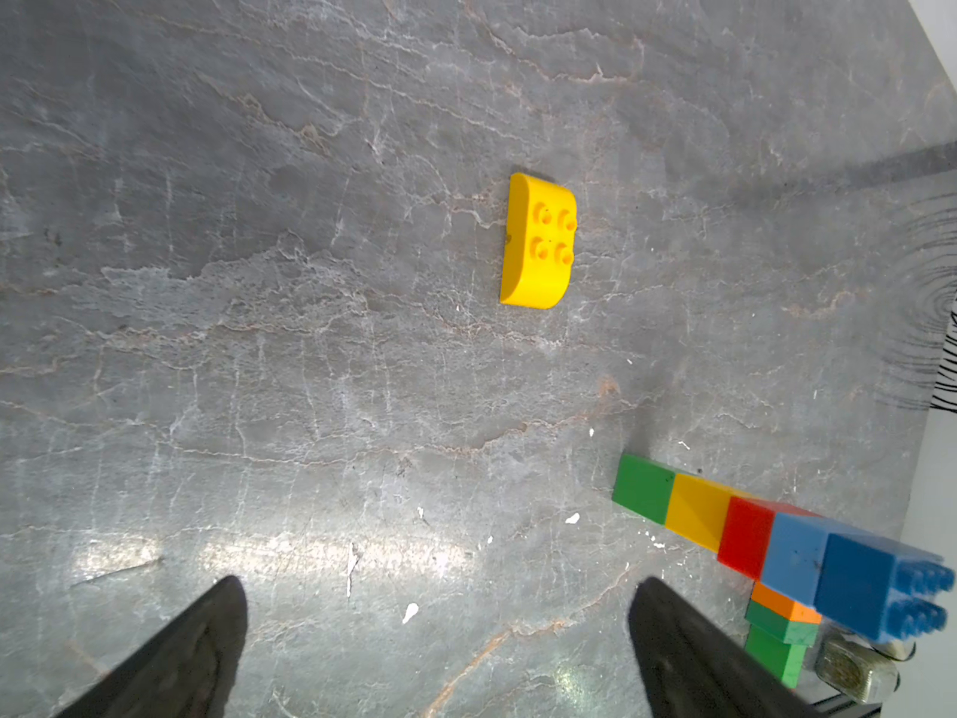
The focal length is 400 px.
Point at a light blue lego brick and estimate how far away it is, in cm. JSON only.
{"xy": [798, 539], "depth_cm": 17.4}
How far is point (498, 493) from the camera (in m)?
0.230
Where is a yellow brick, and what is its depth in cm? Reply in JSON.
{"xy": [698, 502], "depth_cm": 22.1}
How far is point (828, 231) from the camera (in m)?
0.374
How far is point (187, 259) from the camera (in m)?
0.152
